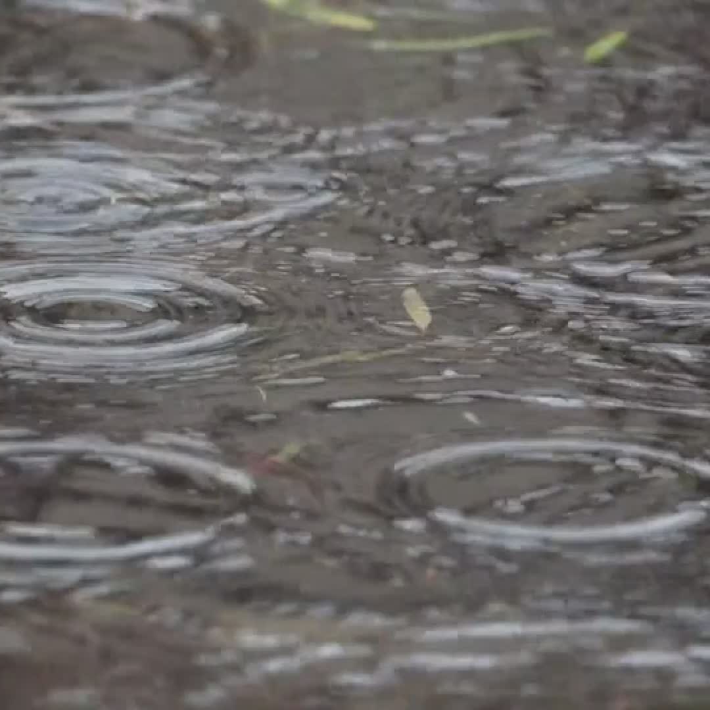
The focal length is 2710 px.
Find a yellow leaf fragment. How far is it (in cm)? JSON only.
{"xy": [461, 41], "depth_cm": 71.6}
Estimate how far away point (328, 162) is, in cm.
62.9
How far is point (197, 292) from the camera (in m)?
0.553
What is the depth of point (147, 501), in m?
0.476
